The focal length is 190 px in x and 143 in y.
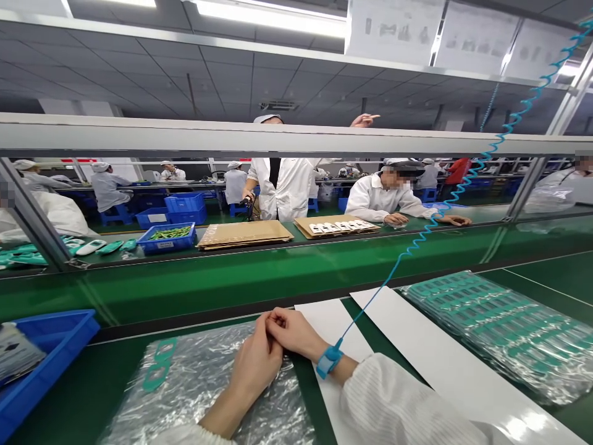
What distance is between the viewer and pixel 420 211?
3.980ft

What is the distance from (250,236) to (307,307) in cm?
45.1

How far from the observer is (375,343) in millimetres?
368

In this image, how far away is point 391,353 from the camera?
1.147ft

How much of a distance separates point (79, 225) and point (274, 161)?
117.2cm

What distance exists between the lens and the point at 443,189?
18.190 ft

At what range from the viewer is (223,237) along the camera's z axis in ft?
2.85

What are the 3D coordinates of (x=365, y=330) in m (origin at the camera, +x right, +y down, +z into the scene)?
(0.140, 0.290, 0.393)

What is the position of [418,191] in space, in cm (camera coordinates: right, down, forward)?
(305.1, -101.7, 474.9)

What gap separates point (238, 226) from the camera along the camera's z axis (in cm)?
101.1

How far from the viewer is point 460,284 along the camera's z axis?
489 mm

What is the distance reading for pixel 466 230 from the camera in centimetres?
111.9

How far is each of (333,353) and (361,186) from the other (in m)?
1.18

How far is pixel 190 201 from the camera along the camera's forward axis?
3.17 metres

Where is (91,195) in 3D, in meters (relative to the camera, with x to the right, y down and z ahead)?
(-4.417, -0.777, 4.170)
